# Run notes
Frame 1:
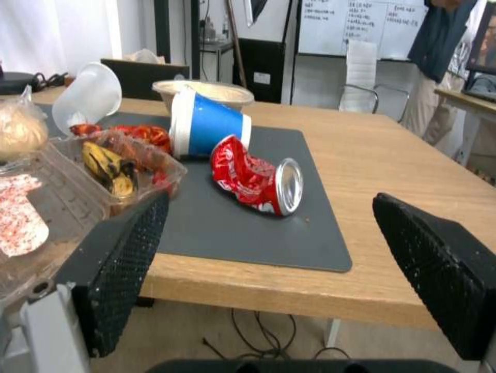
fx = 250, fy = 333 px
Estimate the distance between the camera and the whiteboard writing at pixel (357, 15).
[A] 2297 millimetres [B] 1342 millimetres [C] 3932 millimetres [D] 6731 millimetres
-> [A]
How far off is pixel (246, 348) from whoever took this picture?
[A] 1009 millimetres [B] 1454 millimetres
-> [A]
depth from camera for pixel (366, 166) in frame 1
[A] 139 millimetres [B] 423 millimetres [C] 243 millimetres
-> [B]
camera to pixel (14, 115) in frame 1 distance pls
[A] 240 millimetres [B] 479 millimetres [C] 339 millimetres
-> [C]
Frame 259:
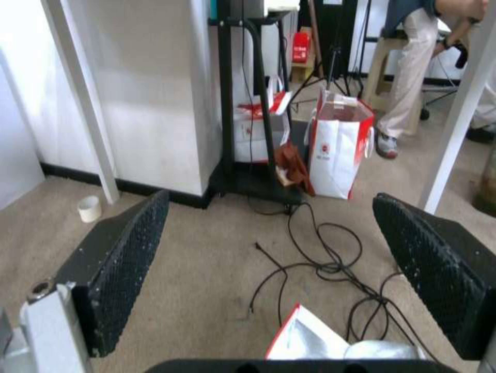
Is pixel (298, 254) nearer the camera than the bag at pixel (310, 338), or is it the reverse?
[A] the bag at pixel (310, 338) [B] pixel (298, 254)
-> [A]
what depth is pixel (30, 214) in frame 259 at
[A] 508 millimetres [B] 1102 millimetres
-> [B]
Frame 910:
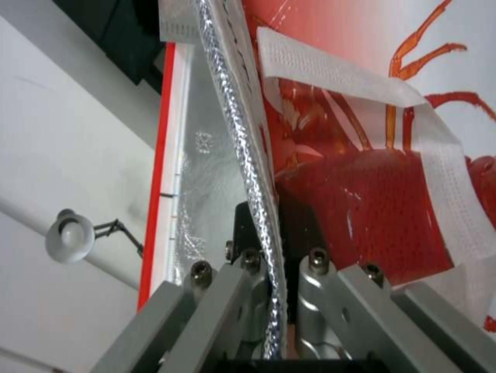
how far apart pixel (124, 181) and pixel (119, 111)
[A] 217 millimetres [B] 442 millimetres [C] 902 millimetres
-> [A]
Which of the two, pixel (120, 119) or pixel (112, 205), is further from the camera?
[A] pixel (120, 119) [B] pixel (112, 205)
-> [B]
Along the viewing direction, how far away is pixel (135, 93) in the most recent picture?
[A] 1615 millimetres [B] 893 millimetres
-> [B]
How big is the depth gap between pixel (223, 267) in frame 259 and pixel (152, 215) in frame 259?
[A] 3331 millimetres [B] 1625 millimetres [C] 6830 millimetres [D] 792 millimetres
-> [D]
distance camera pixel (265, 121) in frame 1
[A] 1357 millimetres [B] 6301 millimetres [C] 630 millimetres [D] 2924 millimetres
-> [C]
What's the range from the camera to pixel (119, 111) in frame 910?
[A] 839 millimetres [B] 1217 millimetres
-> [A]
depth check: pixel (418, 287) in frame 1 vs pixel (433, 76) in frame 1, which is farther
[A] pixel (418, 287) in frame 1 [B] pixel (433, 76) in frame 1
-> [B]
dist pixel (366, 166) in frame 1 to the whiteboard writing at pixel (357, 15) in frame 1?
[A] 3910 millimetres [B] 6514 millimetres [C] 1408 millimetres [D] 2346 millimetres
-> [D]
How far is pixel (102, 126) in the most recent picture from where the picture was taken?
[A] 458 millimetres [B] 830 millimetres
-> [B]
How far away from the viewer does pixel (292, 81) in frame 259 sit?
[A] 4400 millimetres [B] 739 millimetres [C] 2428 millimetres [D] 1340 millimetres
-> [C]
